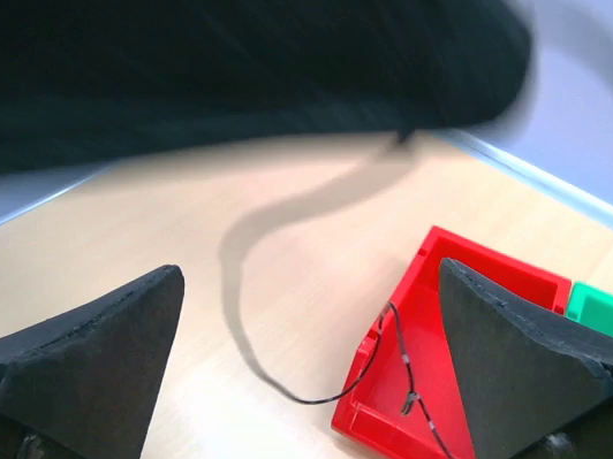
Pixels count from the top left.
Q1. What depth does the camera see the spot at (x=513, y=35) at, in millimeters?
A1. 52 mm

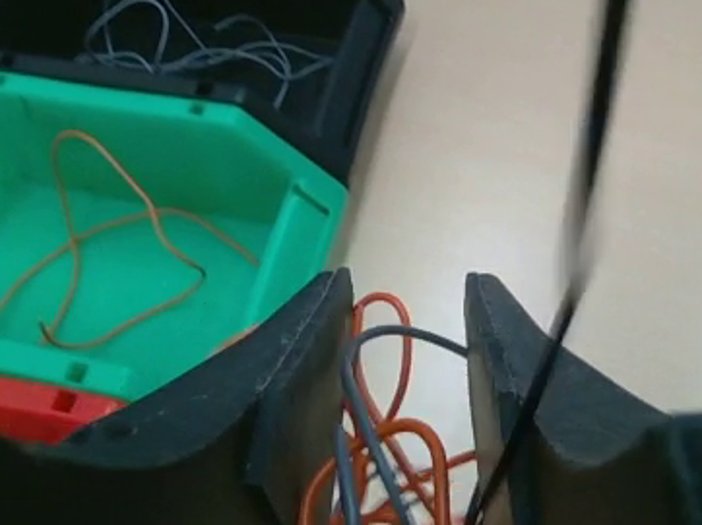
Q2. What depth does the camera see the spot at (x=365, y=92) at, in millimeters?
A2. 359 mm

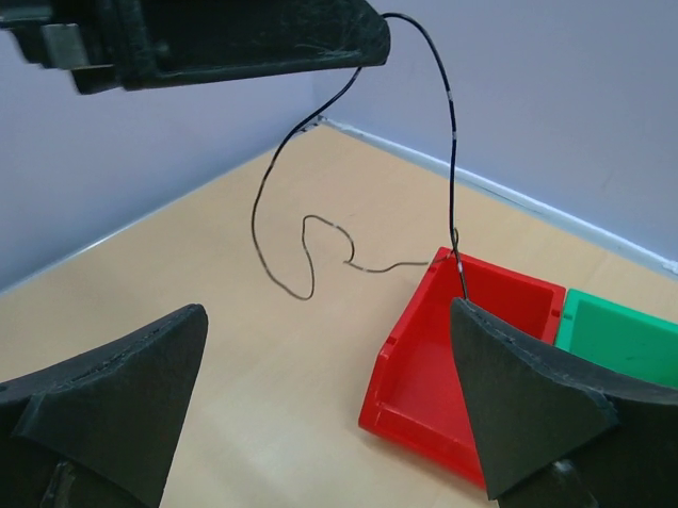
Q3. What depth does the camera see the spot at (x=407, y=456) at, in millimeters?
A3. 349 mm

